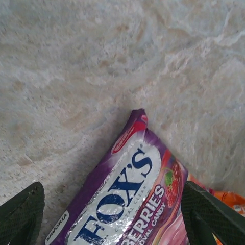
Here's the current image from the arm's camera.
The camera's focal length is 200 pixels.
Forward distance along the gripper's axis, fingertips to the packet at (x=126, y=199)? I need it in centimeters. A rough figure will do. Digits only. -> 3
